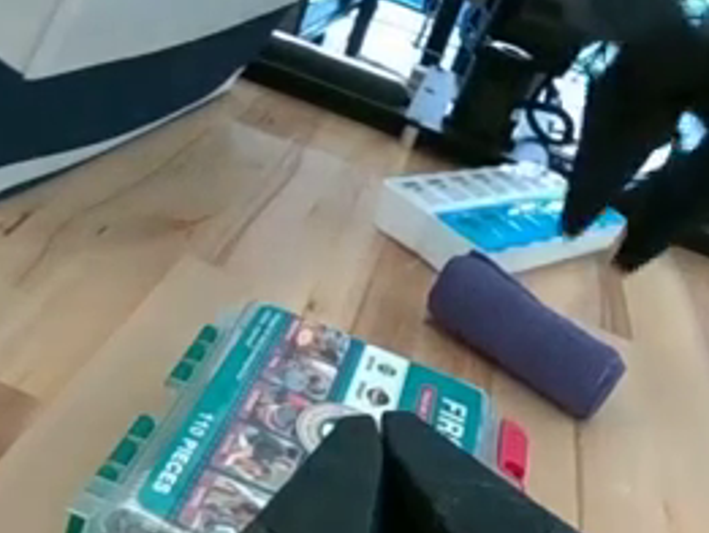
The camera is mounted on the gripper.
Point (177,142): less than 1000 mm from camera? yes
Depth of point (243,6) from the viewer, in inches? ~20.6 in
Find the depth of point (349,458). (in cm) ~8.9 cm
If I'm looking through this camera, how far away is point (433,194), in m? ~0.598 m
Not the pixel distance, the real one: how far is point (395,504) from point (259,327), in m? ~0.269 m
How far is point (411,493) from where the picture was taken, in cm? ~8.3 cm
